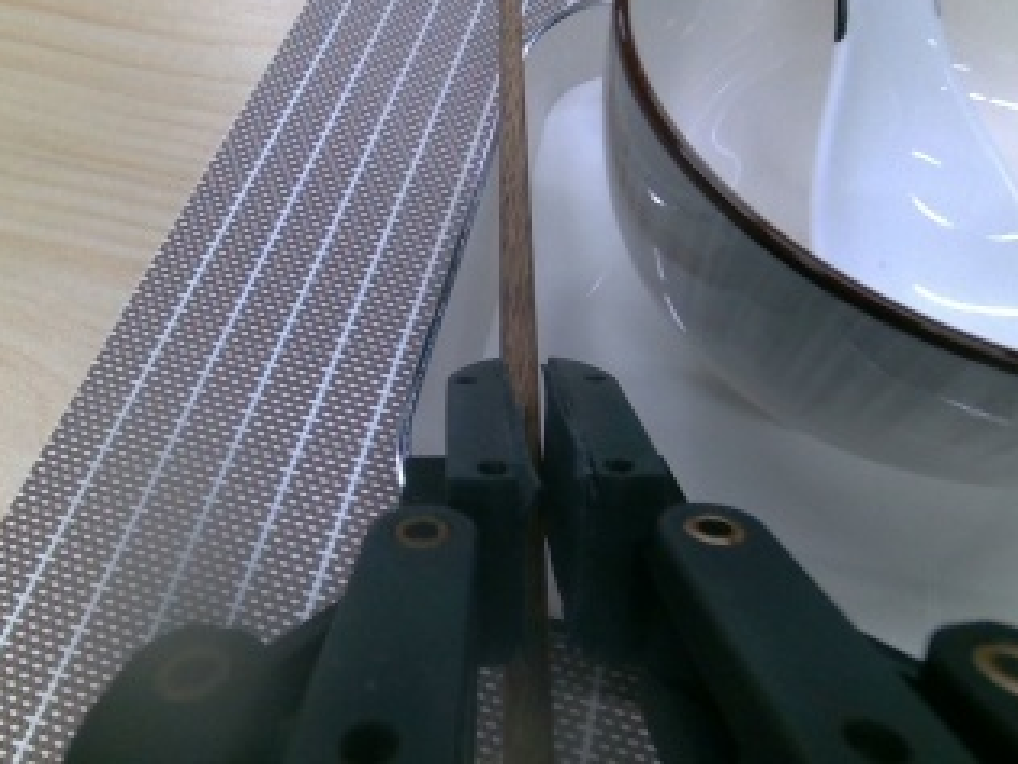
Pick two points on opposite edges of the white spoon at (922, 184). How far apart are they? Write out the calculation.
True span ≈ 3.5 cm
Opposite edges: (812, 236), (993, 151)
Span in pixels = √((993 − 812)² + (236 − 151)²) = 200 px
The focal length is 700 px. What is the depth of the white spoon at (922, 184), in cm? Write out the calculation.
Depth = focal length × true span ÷ span in pixels = 700 × 3.5 ÷ 200 = 12.2 cm
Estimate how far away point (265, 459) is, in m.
0.137
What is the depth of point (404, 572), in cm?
6.4
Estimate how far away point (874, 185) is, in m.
0.120
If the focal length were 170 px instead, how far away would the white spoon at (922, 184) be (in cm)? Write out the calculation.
Depth = focal length × true span ÷ span in pixels = 170 × 3.5 ÷ 200 = 3.0 cm
